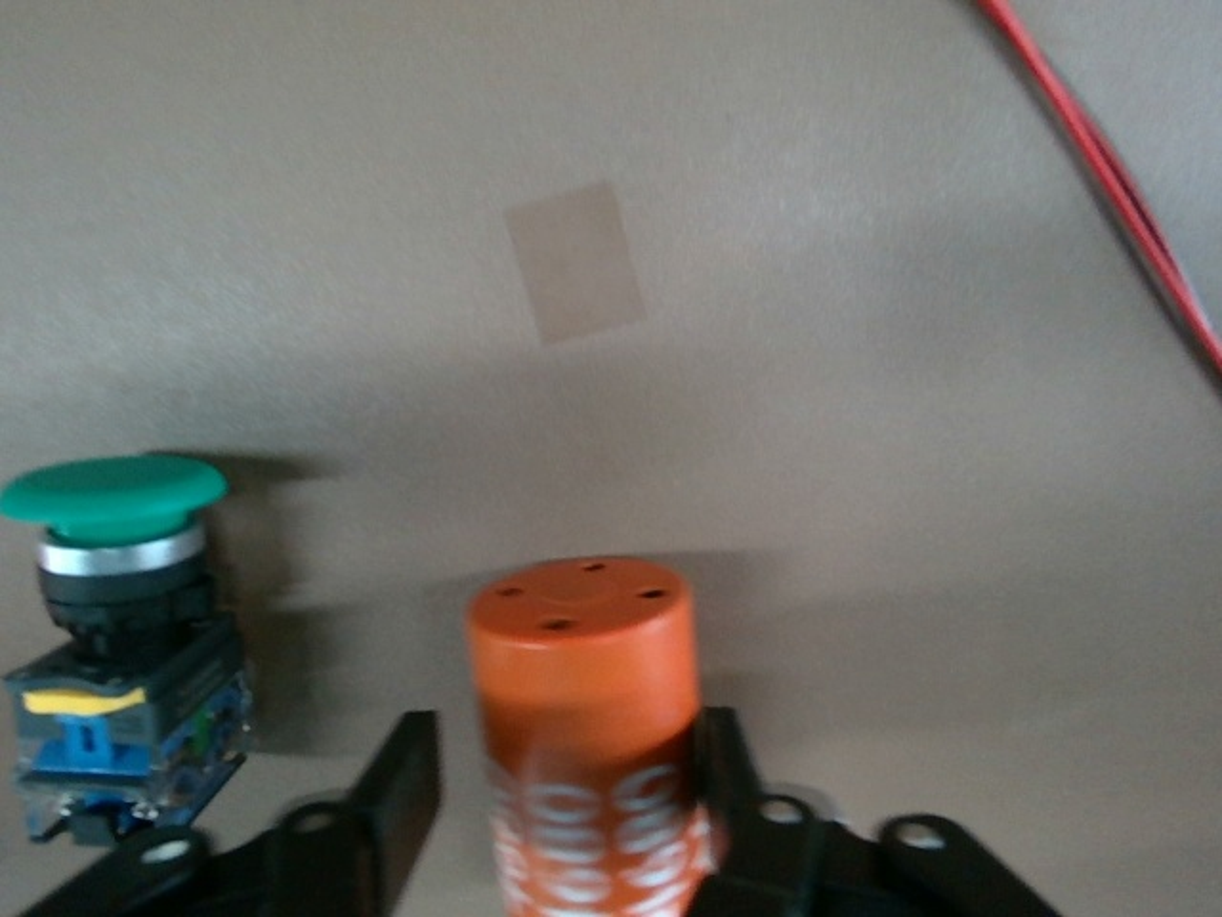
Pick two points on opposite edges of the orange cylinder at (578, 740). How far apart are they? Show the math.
Real span: about 4.0 cm
Endpoints: (488, 748), (692, 732)
Span in pixels = sqrt((692 - 488)^2 + (748 - 732)^2) = 205 px
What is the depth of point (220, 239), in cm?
15.8
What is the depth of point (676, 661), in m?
0.140
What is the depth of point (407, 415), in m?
0.164
